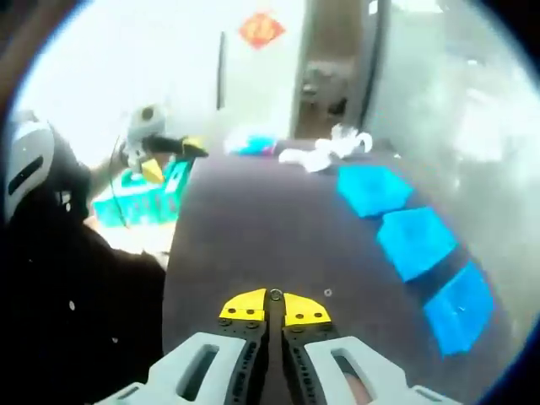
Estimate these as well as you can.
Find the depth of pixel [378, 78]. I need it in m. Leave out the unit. 0.529
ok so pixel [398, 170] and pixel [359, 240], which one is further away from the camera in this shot pixel [398, 170]
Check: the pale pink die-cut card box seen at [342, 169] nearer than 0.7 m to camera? pale pink die-cut card box not found
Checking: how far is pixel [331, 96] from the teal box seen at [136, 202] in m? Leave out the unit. 1.804
